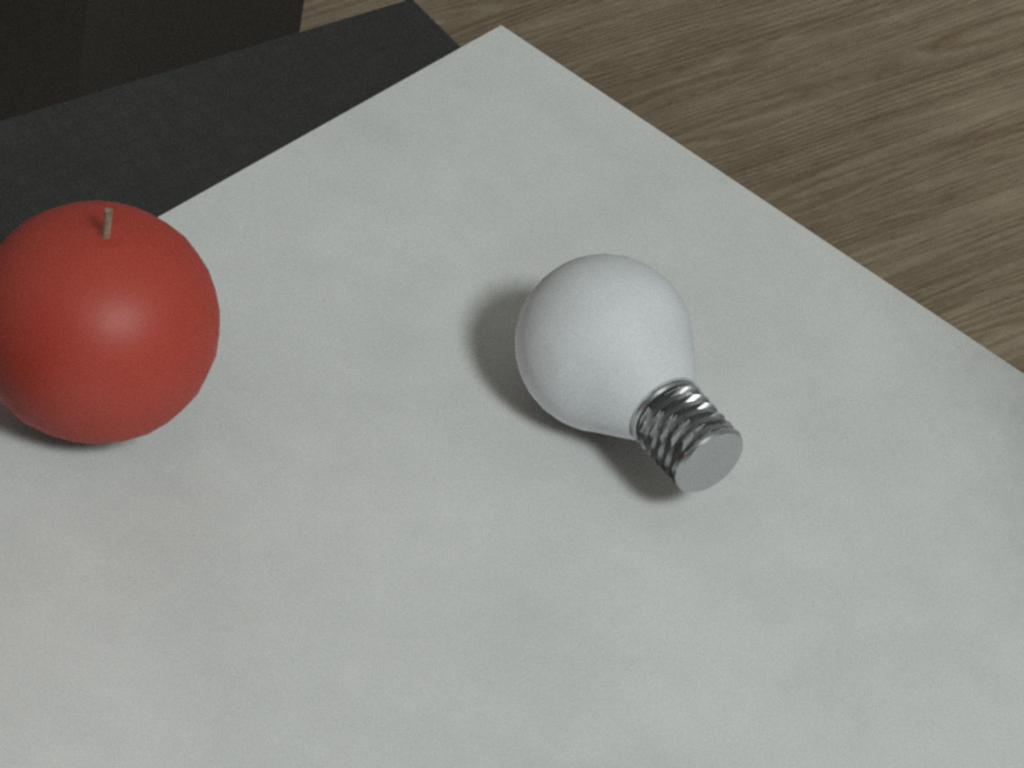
Where along the depth axis is the bulb at <624, 365>, counting from the camera? Tell me briefly.

1127 mm from the camera.

Find the depth of the spot at <15, 343>. Tell me briefly.

I'd say 1085 mm.

please estimate depth for the spot at <675, 401>
Tell me briefly.

I'd say 1124 mm.

Estimate the camera's range to the spot at <783, 71>. Tell me briefly.

Roughly 2895 mm.

How far does the camera sit from the spot at <86, 250>? Tell me briefly.

Somewhere near 1088 mm.

What distance is the spot at <58, 428> from the camera at? Tell me briefly.

Its depth is about 1099 mm.

